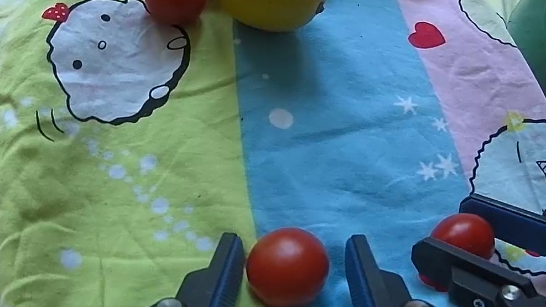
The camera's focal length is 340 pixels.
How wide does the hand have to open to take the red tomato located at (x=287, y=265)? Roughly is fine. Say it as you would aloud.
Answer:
three centimetres
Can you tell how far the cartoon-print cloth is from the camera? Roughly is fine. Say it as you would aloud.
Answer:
ten centimetres
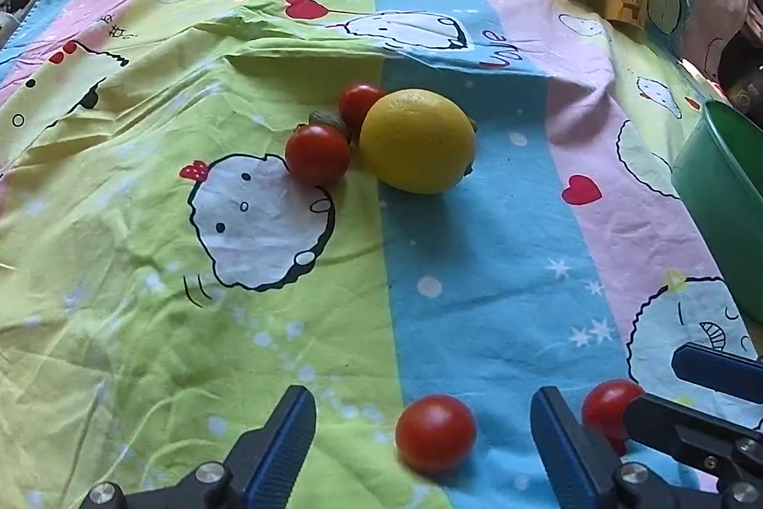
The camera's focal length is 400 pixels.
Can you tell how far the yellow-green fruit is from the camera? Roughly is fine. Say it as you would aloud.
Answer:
seventeen centimetres
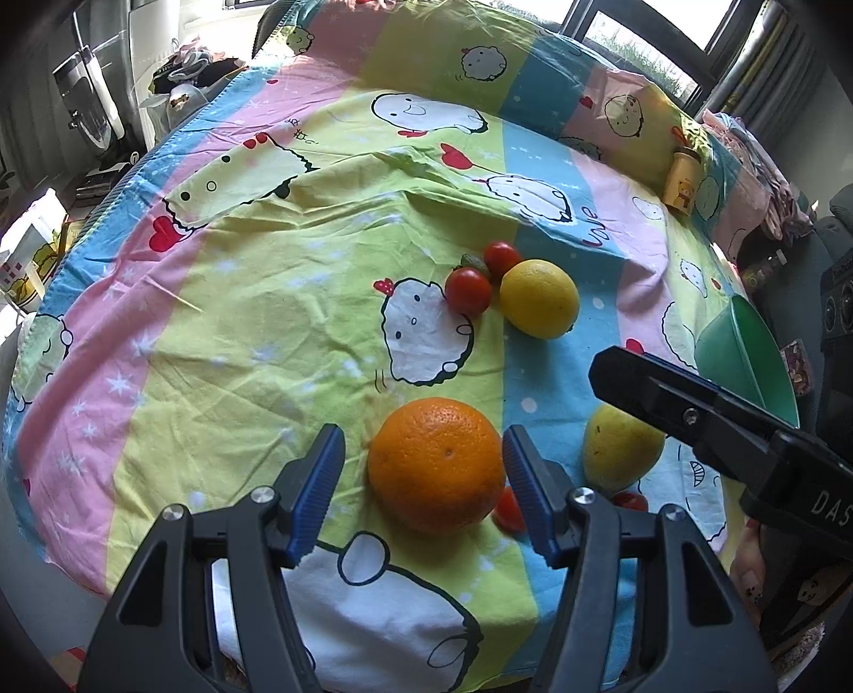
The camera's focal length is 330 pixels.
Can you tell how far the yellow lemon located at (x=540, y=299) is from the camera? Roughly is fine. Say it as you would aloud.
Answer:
twenty centimetres
